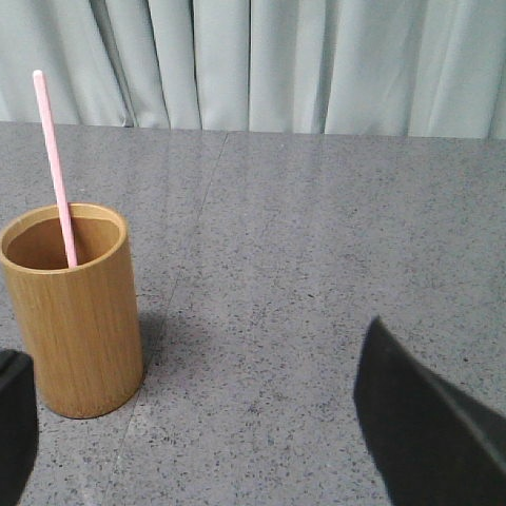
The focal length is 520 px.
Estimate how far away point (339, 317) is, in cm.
44.1
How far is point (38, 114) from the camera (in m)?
0.831
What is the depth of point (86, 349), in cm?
33.3
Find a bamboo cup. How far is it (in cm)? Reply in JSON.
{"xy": [75, 310], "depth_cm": 31.3}
